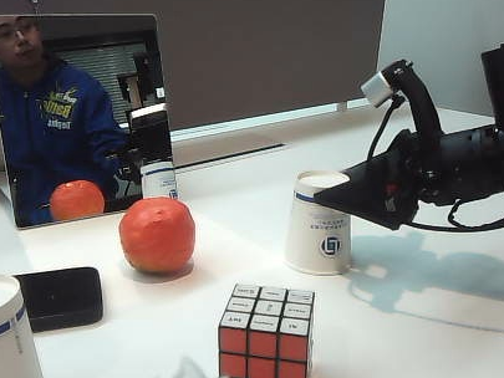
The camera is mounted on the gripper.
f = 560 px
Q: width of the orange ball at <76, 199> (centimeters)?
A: The width of the orange ball at <76, 199> is 6.0 centimetres.
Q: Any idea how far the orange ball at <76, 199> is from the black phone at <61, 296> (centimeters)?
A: The estimated distance from the black phone at <61, 296> to the orange ball at <76, 199> is 19.8 centimetres.
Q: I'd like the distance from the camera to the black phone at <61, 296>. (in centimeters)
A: From the lens, the black phone at <61, 296> is about 47.6 centimetres away.
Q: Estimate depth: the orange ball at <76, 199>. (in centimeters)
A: The camera sees the orange ball at <76, 199> at a depth of 65.5 centimetres.
